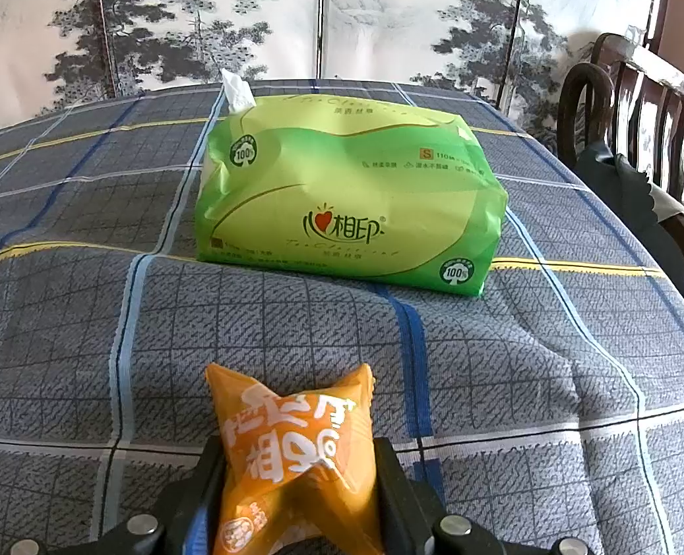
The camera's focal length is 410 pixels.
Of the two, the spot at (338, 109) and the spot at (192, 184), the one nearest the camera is the spot at (338, 109).
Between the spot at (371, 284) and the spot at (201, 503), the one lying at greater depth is the spot at (371, 284).
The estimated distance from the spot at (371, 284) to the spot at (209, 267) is 7.2 centimetres.
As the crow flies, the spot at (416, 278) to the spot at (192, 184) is 15.9 centimetres.
